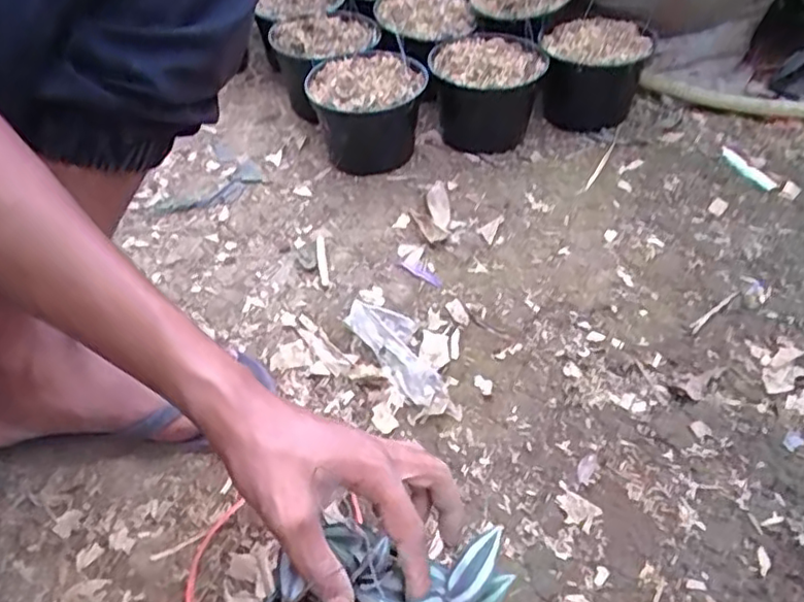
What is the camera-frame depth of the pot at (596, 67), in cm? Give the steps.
Opposite edges: (595, 15), (595, 132)
Physical span across the view ≈ 15.7 cm
Span in the image = 132 - 15 = 117 px
Focal length ≈ 660 px
Distance from the camera = focal length × physical span / span in the image = 660 × 15.7 / 117 = 88.6 cm
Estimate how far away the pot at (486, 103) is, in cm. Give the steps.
Opposite edges: (488, 32), (488, 154)
Physical span across the view ≈ 16.0 cm
Span in the image = 154 - 32 = 122 px
Distance from the camera = focal length × physical span / span in the image = 660 × 16.0 / 122 = 86.6 cm
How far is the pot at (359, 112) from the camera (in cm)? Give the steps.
Opposite edges: (367, 51), (367, 175)
Physical span across the view ≈ 16.1 cm
Span in the image = 175 - 51 = 124 px
Distance from the camera = focal length × physical span / span in the image = 660 × 16.1 / 124 = 85.7 cm
